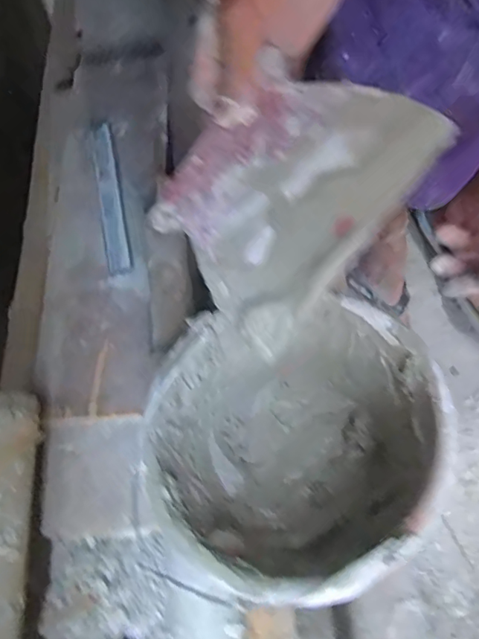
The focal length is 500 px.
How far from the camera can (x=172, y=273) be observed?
24.71 inches

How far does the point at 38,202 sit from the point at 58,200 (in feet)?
0.202

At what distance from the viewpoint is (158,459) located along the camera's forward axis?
15.86 inches

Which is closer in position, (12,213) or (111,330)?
(111,330)

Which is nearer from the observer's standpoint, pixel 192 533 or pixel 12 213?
pixel 192 533

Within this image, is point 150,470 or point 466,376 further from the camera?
point 466,376

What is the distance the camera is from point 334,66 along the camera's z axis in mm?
469

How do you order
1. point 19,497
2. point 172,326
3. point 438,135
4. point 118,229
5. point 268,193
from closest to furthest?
1. point 438,135
2. point 268,193
3. point 19,497
4. point 172,326
5. point 118,229

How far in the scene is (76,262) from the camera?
0.736 m

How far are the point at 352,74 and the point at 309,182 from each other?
221 millimetres

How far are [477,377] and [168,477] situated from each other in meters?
0.489

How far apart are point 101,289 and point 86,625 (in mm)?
408

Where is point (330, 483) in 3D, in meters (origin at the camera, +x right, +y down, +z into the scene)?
(0.094, 0.169, 0.516)

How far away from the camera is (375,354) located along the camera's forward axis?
1.468 feet

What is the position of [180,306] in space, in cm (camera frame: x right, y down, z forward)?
(-7.2, -1.7, 61.1)

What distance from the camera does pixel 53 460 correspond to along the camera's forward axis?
0.608 meters

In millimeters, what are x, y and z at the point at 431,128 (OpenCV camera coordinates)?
(107, -107, 275)

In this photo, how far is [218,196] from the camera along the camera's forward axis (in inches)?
13.04

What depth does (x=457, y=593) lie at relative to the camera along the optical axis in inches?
22.14

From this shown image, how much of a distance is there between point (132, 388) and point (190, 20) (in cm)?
86.5

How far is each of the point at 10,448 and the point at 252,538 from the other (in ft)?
0.856

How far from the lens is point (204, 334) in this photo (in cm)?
43.8

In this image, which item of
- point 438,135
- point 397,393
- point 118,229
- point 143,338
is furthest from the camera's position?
point 118,229
